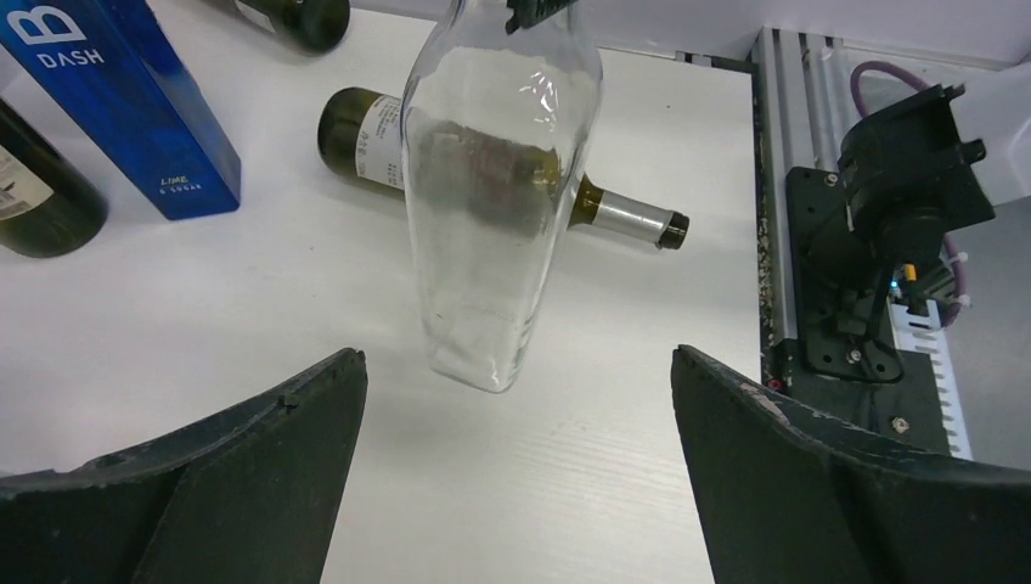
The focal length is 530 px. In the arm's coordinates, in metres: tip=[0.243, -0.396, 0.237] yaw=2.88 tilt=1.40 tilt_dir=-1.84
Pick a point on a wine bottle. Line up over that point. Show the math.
Wine bottle: at (359, 130)
Going straight down, the gripper lands at: (518, 493)
Offset right in the image ≈ -0.119 m
Offset up in the image ≈ 0.246 m
Image right, in the arm's axes = (cos(yaw), sin(yaw)) = (cos(2.88), sin(2.88)) = (-0.966, 0.259)
Image up, in the arm's axes = (-sin(yaw), cos(yaw)) = (-0.259, -0.966)
Move = offset right * image right + offset up * image up = -0.119 * (-0.966, 0.259) + 0.246 * (-0.259, -0.966) = (0.051, -0.268) m
Target = tip + move = (0.243, -0.396) + (0.051, -0.268) = (0.294, -0.664) m
Distance to move = sqrt(0.051^2 + (-0.268)^2) = 0.273 m
Lined up to begin with (within 0.02 m)? 0.273 >= 0.02, so no
